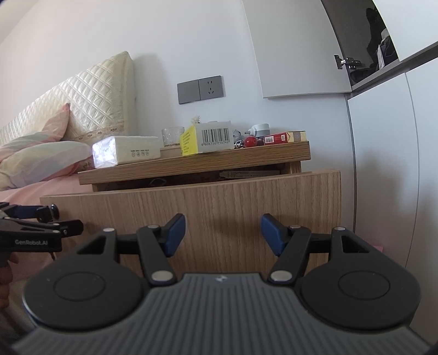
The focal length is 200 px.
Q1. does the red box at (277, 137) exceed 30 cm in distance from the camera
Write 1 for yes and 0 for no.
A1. 1

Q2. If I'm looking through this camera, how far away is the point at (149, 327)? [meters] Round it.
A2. 0.03

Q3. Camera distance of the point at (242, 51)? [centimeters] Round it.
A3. 67

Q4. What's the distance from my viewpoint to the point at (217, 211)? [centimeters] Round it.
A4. 15

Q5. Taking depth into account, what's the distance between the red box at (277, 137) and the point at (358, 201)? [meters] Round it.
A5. 0.50

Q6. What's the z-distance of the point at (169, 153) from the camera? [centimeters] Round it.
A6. 48

